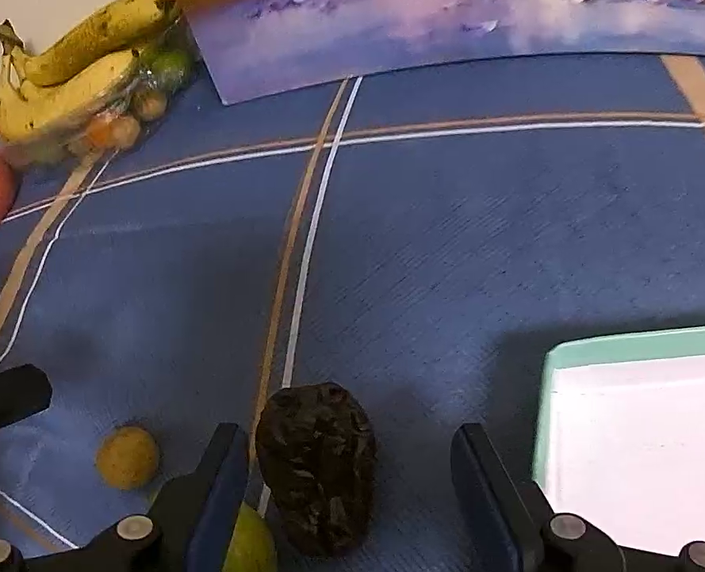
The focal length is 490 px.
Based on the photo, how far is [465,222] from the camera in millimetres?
193

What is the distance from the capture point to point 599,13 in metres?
0.220

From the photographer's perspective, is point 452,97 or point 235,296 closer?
point 235,296

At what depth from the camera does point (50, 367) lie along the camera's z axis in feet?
0.736

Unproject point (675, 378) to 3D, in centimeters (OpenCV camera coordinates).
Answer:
(10.3, 2.8, 12.8)

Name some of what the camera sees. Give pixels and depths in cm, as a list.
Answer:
- blue plaid cloth (507,257): 17.7 cm
- dark wrinkled fruit (318,467): 13.4 cm
- white tray (665,448): 12.2 cm

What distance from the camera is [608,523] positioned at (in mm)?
116

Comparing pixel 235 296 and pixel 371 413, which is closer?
pixel 371 413

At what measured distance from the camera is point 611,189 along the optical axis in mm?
179

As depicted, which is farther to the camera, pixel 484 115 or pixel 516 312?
pixel 484 115

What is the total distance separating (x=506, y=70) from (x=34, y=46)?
0.432 metres

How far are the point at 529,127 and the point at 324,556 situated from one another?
0.201 metres

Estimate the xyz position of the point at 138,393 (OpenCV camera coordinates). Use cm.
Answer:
(-9.5, 4.7, 19.7)

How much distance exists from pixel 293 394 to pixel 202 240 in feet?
0.397

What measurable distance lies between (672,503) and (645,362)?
0.147 feet

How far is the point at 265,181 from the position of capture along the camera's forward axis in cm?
24.9

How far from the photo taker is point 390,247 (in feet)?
0.649

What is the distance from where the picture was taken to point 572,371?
13.0 centimetres
